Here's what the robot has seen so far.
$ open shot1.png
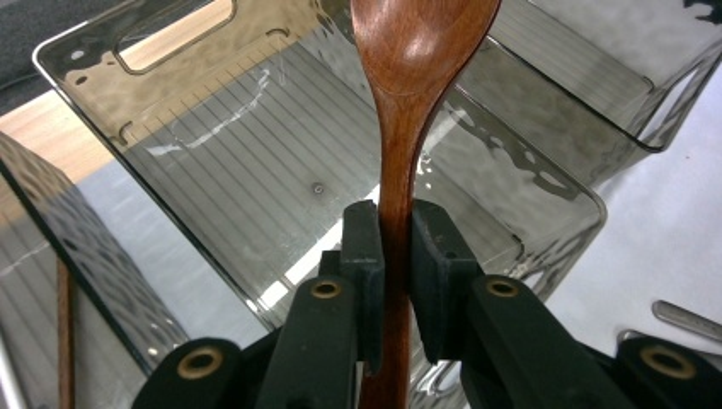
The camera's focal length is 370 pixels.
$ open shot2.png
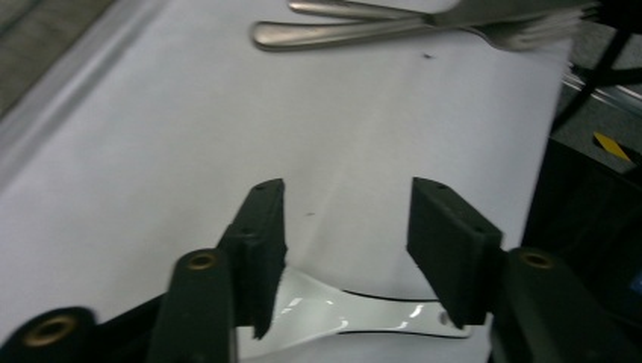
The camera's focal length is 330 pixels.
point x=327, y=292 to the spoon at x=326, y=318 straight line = 11 mm.
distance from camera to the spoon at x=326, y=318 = 143 mm.
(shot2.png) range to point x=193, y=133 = 174 mm.
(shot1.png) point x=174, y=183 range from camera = 243 mm.
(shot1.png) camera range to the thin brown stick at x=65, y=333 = 202 mm.
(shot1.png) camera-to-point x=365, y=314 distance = 77 mm.
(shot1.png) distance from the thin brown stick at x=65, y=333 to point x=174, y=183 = 102 mm.
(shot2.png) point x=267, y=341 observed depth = 146 mm.
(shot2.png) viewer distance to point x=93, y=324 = 54 mm.
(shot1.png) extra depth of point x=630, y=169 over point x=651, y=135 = 59 mm.
